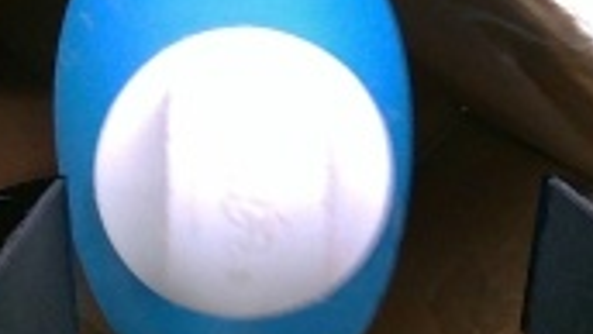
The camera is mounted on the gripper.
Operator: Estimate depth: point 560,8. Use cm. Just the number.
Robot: 11.1
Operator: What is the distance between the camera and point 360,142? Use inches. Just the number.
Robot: 3.3
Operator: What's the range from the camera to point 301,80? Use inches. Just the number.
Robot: 3.2
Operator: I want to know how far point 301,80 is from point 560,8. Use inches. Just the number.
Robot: 1.9
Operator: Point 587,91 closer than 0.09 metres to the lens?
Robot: no
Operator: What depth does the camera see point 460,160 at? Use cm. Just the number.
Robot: 24.6
